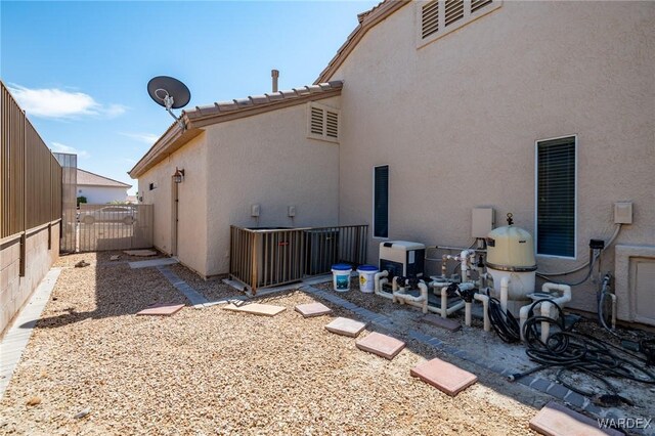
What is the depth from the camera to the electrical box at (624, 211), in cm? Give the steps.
Edge pixels: (623, 201), (623, 224)
Physical span across the line of sight ≈ 33.0 cm
Apparent span = 224 - 201 = 23 px
Focal length ≈ 280 px
Distance = focal length × physical span / apparent span = 280 × 33.0 / 23 = 401.7 cm
